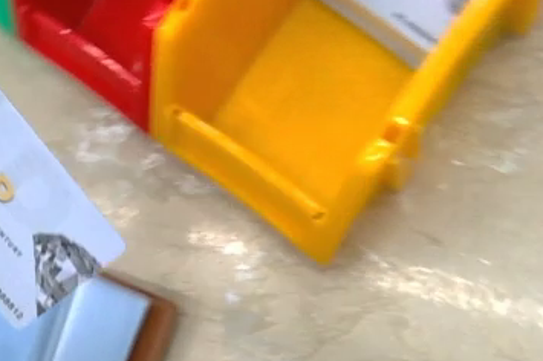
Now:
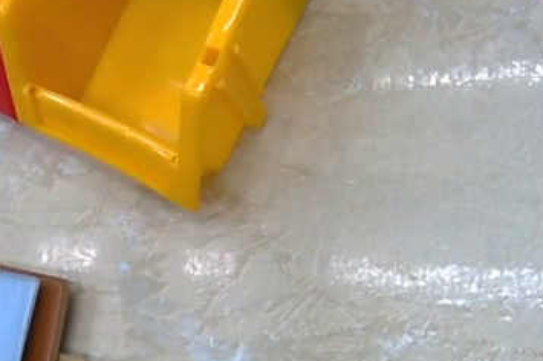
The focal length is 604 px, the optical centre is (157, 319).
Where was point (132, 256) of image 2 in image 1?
[241, 289]
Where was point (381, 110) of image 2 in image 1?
[530, 196]
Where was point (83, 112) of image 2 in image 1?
[230, 147]
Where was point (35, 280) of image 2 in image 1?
[145, 298]
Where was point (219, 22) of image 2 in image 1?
[408, 100]
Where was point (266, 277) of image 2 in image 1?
[380, 339]
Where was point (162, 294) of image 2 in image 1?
[267, 333]
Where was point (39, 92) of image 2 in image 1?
[182, 115]
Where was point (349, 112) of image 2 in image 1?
[495, 191]
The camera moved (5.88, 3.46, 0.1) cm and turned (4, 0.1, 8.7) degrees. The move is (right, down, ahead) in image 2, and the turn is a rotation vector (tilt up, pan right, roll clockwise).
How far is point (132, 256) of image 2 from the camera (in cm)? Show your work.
Match in image 1: (241, 289)
Lens distortion: small
With the camera's turn undone = (241, 289) rotated by (-4, -0.1, -8.7) degrees = (237, 319)
Shift in x = 237 - 132 = 105 px
Pixels from centre = 237 - 157 = 80 px
Depth = (focal length * move right - pixels from centre * move ahead) / shift = (604 * 5.88 - 80 * 0.1) / 105 = (3551.52 - 8) / 105 = 3543.52 / 105 = 33.7 cm
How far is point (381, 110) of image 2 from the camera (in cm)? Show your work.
Match in image 1: (530, 196)
Lens distortion: small
With the camera's turn undone = (530, 196) rotated by (-4, -0.1, -8.7) degrees = (504, 186)
Shift in x = 504 - 381 = 123 px
Pixels from centre = 504 - 157 = 347 px
Depth = (focal length * move right - pixels from centre * move ahead) / shift = (604 * 5.88 - 347 * 0.1) / 123 = (3551.52 - 34.7) / 123 = 3516.82 / 123 = 28.6 cm
